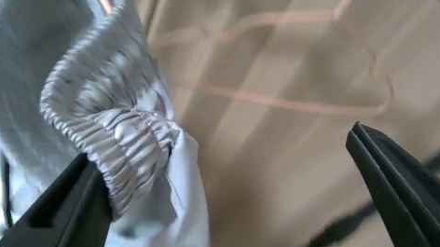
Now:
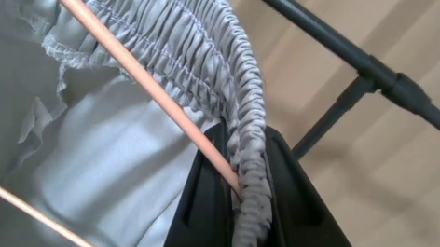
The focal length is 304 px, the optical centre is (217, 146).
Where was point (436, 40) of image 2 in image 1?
out of view
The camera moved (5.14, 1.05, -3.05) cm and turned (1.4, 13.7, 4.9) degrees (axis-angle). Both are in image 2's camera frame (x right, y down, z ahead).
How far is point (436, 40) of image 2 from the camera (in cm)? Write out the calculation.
In image 1: out of view, so can't triangulate
Estimated depth ≈ 44.0 cm
